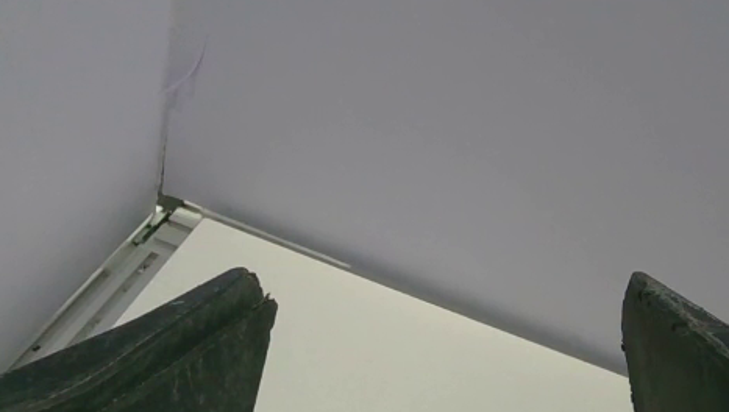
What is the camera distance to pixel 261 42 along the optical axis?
0.597m

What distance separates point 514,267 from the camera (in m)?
0.650

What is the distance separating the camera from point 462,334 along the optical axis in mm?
675

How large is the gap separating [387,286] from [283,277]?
0.108 m

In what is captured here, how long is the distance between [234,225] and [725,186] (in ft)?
1.558

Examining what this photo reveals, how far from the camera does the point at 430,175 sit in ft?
2.026

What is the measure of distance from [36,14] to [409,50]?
0.849ft

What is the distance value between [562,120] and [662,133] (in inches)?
3.17

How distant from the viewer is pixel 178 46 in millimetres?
630

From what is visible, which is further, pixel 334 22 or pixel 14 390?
pixel 334 22

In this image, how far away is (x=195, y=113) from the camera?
669 mm

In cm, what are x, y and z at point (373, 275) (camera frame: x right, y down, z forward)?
(1.2, 7.3, 71.8)

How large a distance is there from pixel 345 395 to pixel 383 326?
0.292 feet

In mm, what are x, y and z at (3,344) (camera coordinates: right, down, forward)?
(-273, 106, 561)

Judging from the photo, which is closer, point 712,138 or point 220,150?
point 712,138

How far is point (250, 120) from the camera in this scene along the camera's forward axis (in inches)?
25.62

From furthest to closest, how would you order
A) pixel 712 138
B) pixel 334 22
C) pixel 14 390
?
pixel 334 22 > pixel 712 138 > pixel 14 390

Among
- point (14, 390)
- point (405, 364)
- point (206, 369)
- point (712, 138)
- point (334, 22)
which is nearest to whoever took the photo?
point (14, 390)

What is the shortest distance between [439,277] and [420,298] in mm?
34

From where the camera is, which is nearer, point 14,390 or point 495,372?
point 14,390

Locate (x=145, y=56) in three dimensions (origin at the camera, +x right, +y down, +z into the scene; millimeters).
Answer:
(-181, -126, 603)

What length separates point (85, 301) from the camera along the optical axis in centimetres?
63.3

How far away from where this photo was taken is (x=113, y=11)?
20.92 inches
